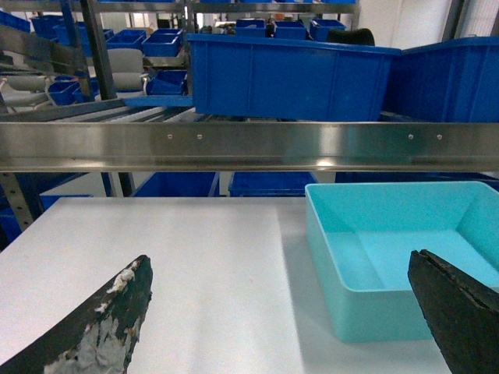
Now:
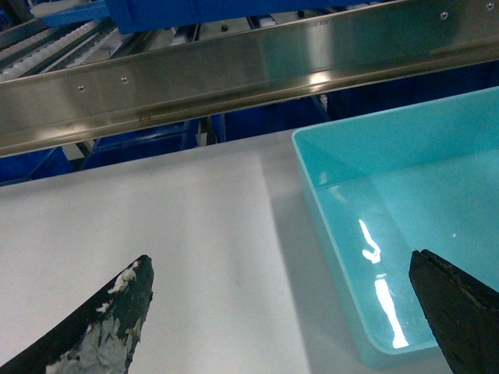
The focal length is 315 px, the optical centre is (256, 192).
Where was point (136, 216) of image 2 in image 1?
[176, 231]
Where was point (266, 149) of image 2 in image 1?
[282, 205]
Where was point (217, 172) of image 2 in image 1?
[243, 214]
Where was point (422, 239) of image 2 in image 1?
[390, 275]
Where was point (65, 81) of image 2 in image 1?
[159, 128]
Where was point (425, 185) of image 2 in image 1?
[396, 244]
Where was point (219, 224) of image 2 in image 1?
[241, 245]
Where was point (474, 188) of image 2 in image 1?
[431, 252]
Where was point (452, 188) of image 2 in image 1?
[415, 249]
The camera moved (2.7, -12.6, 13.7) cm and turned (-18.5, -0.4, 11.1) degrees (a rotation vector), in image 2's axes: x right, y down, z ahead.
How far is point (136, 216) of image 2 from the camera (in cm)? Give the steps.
Match in image 1: (176, 231)
Lens distortion: small
Corrected for the turn = (176, 231) rotated by (18.5, 0.4, -11.1) degrees = (177, 144)
Shift in y = 144 − 216 = -72 px
Pixels from centre = 144 − 192 = -48 px
Depth = (focal length × move down − pixels from centre × move ahead) / shift = (315 × (-12.6) − (-48) × 13.7) / (-72) = (-3969 − (-657.6)) / (-72) = -3311.4 / (-72) = 46.0 cm
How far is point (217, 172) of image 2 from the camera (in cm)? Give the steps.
Match in image 1: (243, 214)
Lens distortion: small
Corrected for the turn = (243, 214) rotated by (18.5, 0.4, -11.1) degrees = (239, 113)
Shift in y = 113 − 172 = -59 px
Pixels from centre = 113 − 192 = -79 px
Depth = (focal length × move down − pixels from centre × move ahead) / shift = (315 × (-12.6) − (-79) × 13.7) / (-59) = (-3969 − (-1082.3)) / (-59) = -2886.7 / (-59) = 48.9 cm
